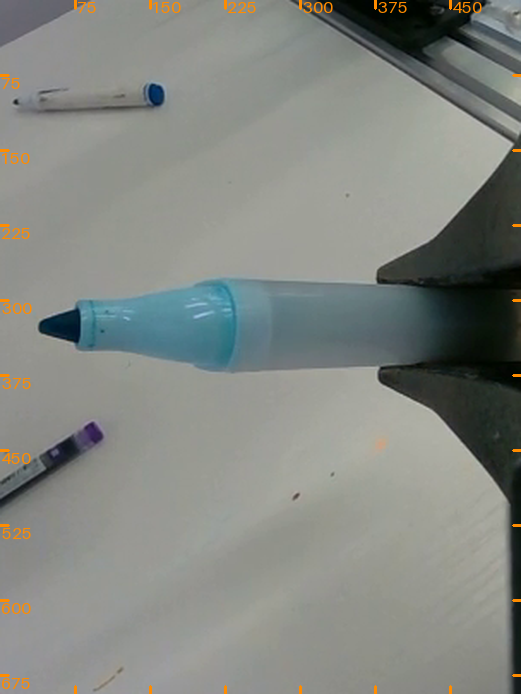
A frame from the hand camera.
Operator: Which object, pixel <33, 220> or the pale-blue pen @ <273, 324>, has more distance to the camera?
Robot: pixel <33, 220>
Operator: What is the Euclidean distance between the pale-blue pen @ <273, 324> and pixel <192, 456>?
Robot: 21.7 cm
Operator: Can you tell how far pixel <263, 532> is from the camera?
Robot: 27.7 cm
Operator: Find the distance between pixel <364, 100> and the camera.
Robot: 42.6 cm
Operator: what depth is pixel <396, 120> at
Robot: 40.3 cm
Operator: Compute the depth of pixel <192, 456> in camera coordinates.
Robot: 30.8 cm
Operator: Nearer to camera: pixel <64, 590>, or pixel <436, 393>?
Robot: pixel <436, 393>
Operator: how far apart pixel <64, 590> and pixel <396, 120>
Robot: 31.3 cm
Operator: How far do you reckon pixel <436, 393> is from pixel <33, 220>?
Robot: 40.1 cm
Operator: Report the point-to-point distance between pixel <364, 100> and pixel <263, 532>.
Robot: 28.6 cm
